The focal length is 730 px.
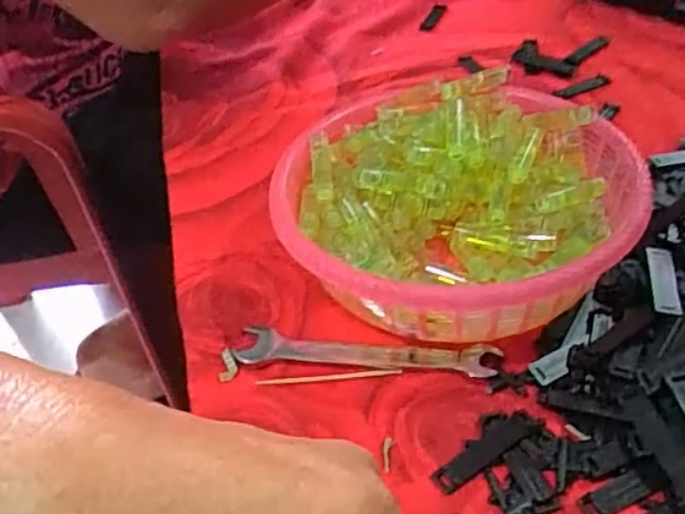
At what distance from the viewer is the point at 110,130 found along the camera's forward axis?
644mm

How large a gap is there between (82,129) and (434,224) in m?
0.42

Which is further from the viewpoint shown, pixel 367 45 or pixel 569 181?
pixel 367 45

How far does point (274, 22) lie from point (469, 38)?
159 mm

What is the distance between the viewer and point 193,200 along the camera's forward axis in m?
0.42

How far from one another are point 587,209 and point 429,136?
0.280ft

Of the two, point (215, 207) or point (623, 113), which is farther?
point (623, 113)

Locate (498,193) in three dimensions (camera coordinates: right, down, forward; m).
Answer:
(0.079, -0.032, 0.366)

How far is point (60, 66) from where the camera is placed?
2.014ft

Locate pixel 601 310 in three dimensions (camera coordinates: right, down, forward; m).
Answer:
(0.116, 0.024, 0.324)

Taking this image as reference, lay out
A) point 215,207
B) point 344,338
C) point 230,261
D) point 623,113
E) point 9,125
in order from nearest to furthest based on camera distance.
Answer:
point 344,338 < point 230,261 < point 215,207 < point 623,113 < point 9,125

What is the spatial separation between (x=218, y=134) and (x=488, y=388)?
0.25 metres

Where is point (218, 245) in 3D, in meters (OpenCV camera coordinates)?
(-0.066, -0.006, 0.388)

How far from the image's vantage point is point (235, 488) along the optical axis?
0.15m

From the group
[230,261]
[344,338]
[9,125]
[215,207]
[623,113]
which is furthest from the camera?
[9,125]

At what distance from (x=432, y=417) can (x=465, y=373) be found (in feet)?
0.09

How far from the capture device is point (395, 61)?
53.9 cm

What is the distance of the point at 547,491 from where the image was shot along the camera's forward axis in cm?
26.9

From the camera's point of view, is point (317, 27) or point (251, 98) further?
point (317, 27)

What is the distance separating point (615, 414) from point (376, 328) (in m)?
0.11

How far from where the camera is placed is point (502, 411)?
296 millimetres

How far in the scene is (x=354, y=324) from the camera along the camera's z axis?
0.34 meters

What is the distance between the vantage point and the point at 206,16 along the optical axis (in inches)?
18.51
